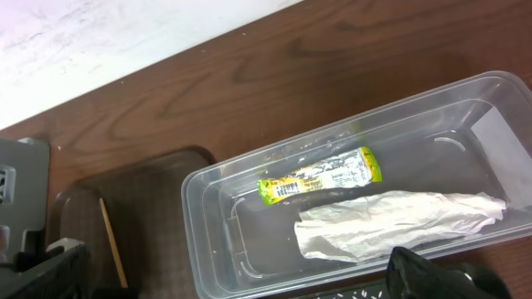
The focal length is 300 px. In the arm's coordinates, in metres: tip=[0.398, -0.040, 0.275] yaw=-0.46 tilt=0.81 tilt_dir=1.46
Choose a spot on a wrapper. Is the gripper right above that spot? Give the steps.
Wrapper: at (321, 174)
Going straight down, the gripper lands at: (319, 265)
Error right in the picture ≈ 0.013 m
Error up in the picture ≈ 0.098 m
Picture right, in the arm's axes = (cos(yaw), sin(yaw)) = (cos(-0.46), sin(-0.46)) = (0.896, -0.444)
Picture up, in the arm's axes = (-sin(yaw), cos(yaw)) = (0.444, 0.896)
Move = error right × picture right + error up × picture up = 0.013 × (0.896, -0.444) + 0.098 × (0.444, 0.896) = (0.055, 0.082) m
Target = tip + move = (0.398, -0.040) + (0.055, 0.082) = (0.453, 0.042) m
Distance to move = √(0.055² + 0.082²) = 0.099 m
Lined up (within 0.02 m)? 0.099 ≥ 0.02, so no
